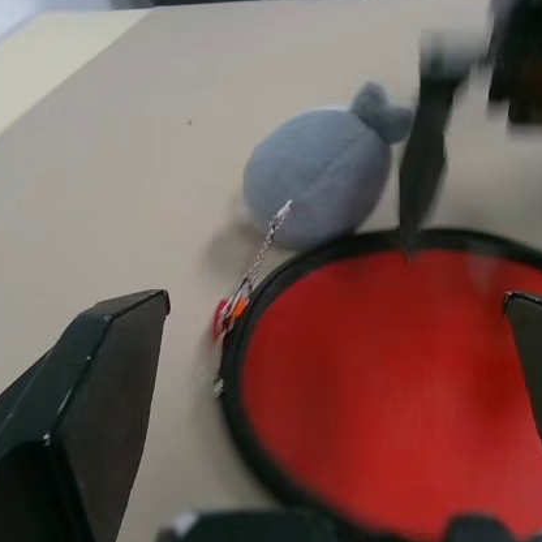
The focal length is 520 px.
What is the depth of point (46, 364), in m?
0.067
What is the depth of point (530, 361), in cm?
9.5
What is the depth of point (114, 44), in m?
0.619
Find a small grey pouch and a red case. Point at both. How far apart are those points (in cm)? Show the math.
Small grey pouch: at (322, 170), depth: about 26.7 cm
Red case: at (400, 379), depth: about 21.8 cm
Difference across the image: about 10.3 cm
Depth difference = 26.7 - 21.8 = 4.9 cm
Total distance = sqrt(difference across the image^2 + depth difference^2) = sqrt(10.3^2 + 4.9^2) = 11.4 cm
